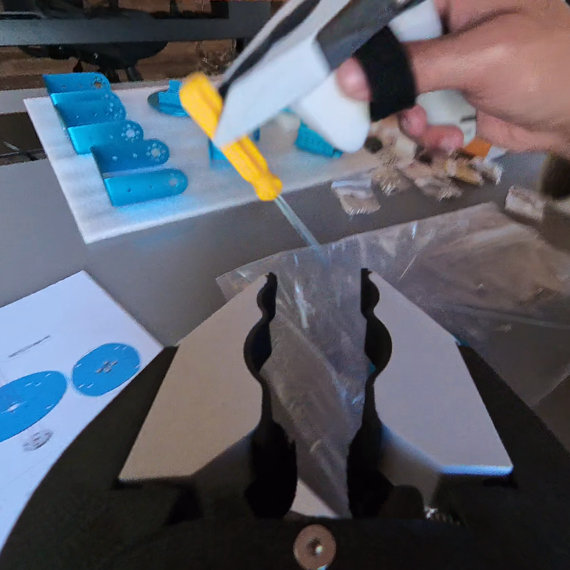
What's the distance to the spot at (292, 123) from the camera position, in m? 0.44
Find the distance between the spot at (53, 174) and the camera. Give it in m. 0.35
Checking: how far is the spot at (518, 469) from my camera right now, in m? 0.06
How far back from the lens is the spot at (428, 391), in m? 0.07
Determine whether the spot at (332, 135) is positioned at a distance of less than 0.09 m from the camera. no
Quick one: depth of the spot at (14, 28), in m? 0.94
